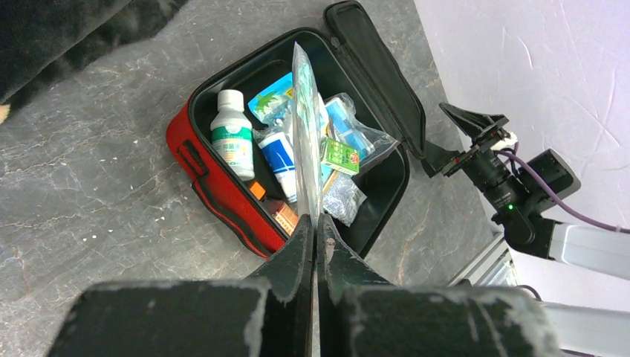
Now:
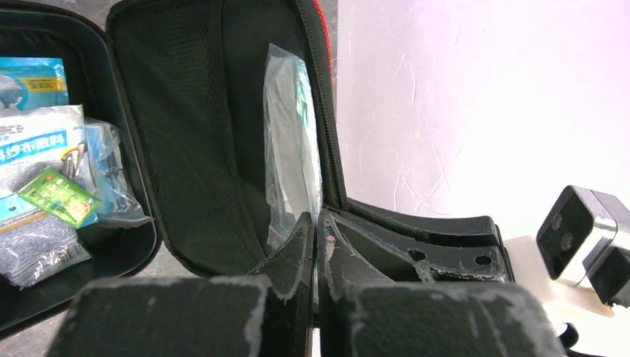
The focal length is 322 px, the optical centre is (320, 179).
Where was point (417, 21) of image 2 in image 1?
out of view
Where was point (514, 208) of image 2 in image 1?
out of view
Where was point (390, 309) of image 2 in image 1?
on the gripper
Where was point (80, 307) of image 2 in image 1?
on the gripper
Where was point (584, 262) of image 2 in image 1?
out of view
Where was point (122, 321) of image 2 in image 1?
on the gripper
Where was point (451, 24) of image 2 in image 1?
out of view
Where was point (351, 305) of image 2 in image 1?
on the gripper
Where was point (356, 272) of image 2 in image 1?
on the gripper
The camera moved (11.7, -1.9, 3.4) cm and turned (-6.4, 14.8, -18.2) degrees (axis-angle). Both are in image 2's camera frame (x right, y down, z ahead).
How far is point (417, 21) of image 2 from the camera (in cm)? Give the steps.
Match in image 1: out of view, so can't triangulate
Estimated depth ≈ 63.6 cm
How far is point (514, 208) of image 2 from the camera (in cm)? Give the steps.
Match in image 1: out of view, so can't triangulate
Estimated depth ≈ 58.1 cm
